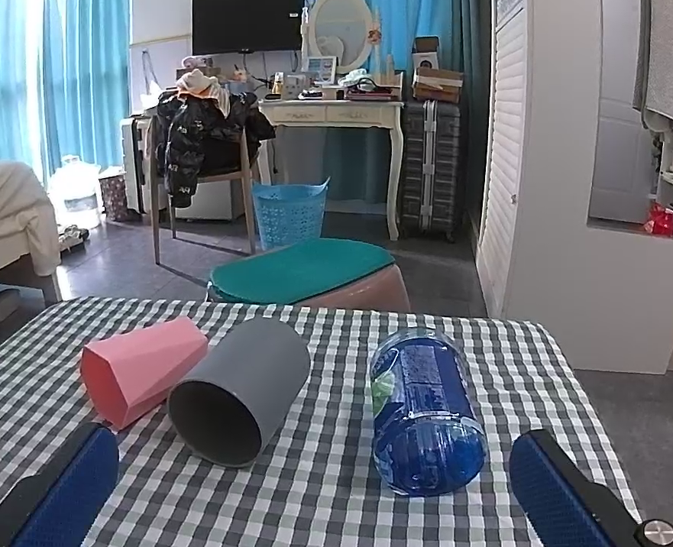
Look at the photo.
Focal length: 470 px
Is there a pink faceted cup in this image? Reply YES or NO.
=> YES.
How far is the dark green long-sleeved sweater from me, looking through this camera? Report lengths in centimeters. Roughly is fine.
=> I don't see a dark green long-sleeved sweater.
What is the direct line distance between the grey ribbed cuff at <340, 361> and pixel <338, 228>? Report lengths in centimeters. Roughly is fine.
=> The camera can't see the grey ribbed cuff from here.
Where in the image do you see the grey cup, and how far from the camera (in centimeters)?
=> <241, 391>, 27 cm
